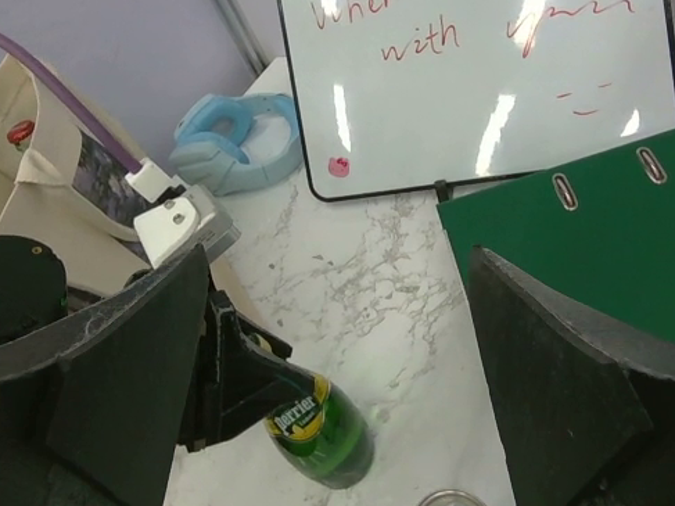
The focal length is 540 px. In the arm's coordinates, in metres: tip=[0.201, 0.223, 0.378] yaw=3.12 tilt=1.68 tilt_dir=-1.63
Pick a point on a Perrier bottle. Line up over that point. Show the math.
Perrier bottle: pixel (323, 437)
Spot straight below the gripper: below the picture
Gap right in the picture ~ -0.116 m
Gap up in the picture ~ 0.073 m
Picture right, in the arm's axes = (cos(yaw), sin(yaw)) = (cos(3.12), sin(3.12)) = (-1.000, 0.022)
Picture up, in the arm's axes = (-sin(yaw), cos(yaw)) = (-0.022, -1.000)
Move = gap right * picture right + gap up * picture up = -0.116 * (-1.000, 0.022) + 0.073 * (-0.022, -1.000) = (0.114, -0.076) m
Target = tip + move = (0.201, 0.223) + (0.114, -0.076) = (0.315, 0.147) m
Length of the move = sqrt(0.114**2 + (-0.076)**2) = 0.137 m
Lined up already (within 0.02 m)? 0.137 >= 0.02, so no
